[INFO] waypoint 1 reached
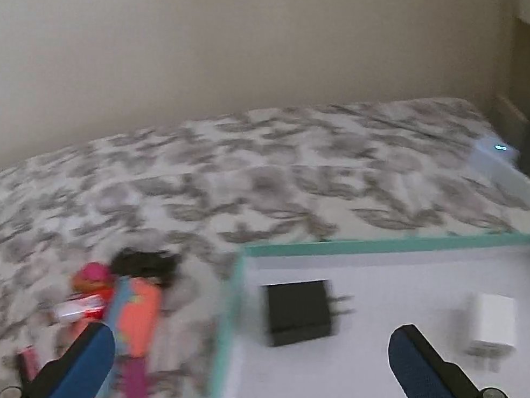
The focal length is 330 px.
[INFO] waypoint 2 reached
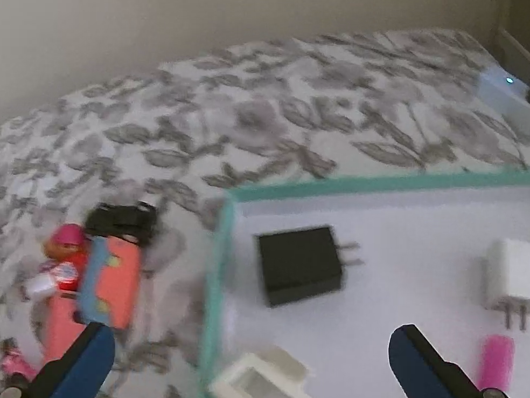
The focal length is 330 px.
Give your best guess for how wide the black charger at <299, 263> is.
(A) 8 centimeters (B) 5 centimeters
B

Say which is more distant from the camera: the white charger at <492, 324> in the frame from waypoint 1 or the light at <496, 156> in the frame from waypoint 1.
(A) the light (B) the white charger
A

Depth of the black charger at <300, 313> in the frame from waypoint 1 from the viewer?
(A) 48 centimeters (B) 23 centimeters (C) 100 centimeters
B

